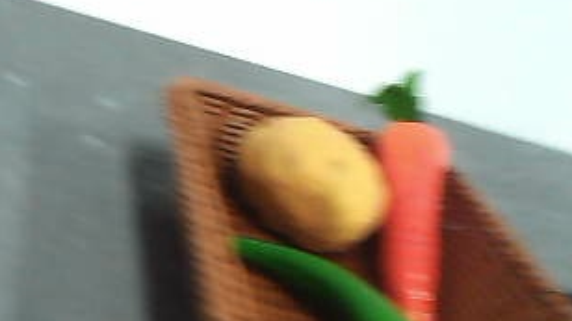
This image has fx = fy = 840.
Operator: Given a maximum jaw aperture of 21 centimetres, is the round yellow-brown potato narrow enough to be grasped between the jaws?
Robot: yes
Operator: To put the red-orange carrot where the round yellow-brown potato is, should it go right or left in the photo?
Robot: left
